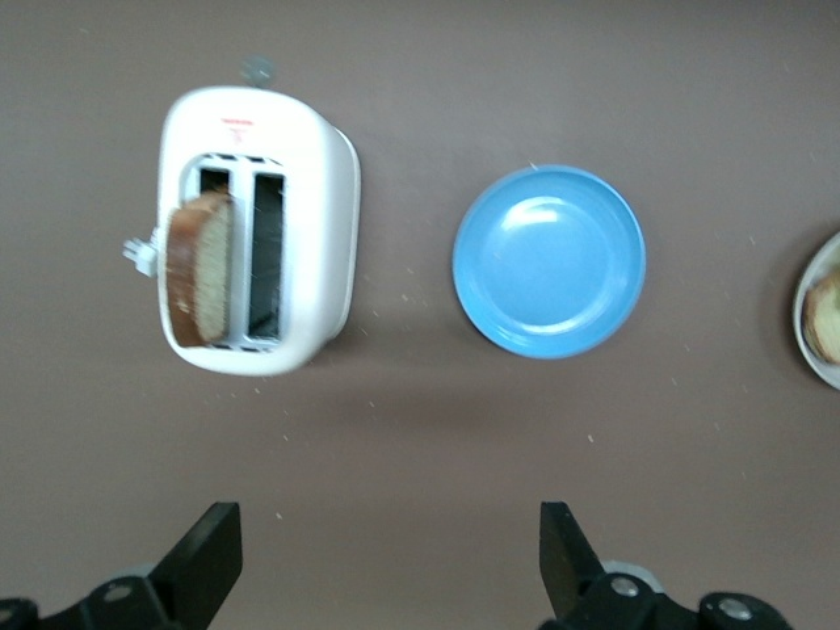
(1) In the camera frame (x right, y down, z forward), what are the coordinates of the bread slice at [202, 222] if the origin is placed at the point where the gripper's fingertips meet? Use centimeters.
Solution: (-13.5, -12.7, 16.8)
